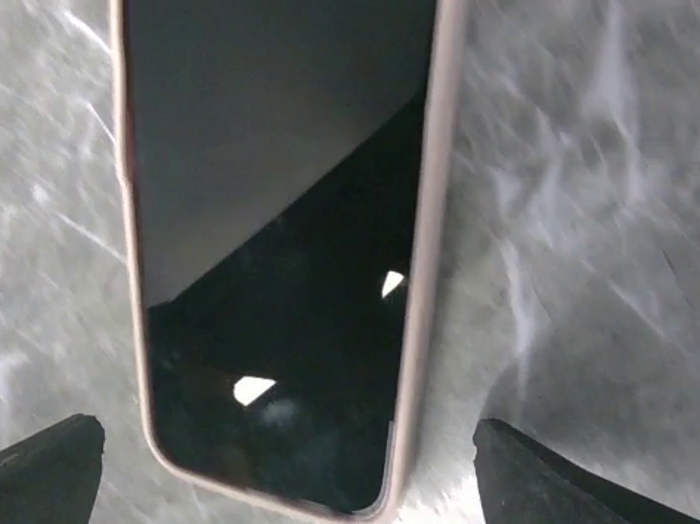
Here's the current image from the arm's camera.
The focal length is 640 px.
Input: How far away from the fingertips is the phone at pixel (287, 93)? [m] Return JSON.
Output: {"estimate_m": 0.073}
